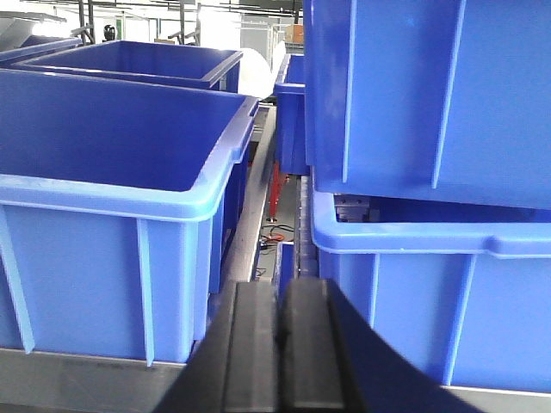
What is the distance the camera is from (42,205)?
276mm

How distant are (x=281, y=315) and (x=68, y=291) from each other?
279 millimetres

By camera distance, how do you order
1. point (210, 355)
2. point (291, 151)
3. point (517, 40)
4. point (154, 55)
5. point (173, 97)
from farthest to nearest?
point (154, 55) > point (291, 151) > point (173, 97) > point (517, 40) > point (210, 355)

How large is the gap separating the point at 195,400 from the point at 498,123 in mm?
296

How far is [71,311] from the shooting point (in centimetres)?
33.1

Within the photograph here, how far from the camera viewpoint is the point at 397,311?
12.77 inches

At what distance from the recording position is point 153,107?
0.58 m

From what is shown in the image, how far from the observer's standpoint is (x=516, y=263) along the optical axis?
29.6 centimetres

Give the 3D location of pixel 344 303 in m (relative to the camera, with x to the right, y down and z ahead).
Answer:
(0.016, 0.026, 0.098)

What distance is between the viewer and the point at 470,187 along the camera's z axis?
12.78 inches

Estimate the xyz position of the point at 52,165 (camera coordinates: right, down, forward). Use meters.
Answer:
(-0.323, -0.039, 0.626)

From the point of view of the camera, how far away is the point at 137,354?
344 mm

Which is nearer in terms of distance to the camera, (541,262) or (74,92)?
(541,262)

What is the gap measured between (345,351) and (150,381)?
0.31 meters

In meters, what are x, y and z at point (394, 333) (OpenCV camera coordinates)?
(0.094, 0.110, 0.333)

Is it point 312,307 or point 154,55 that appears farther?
point 154,55

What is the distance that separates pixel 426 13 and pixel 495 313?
0.723ft

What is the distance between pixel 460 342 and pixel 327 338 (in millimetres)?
295

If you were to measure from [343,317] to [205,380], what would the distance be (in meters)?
0.03

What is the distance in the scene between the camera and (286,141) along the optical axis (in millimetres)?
800

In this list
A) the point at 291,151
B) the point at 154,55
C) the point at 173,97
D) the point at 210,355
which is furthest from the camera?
the point at 154,55

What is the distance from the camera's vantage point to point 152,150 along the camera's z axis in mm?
609

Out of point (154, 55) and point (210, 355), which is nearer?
point (210, 355)
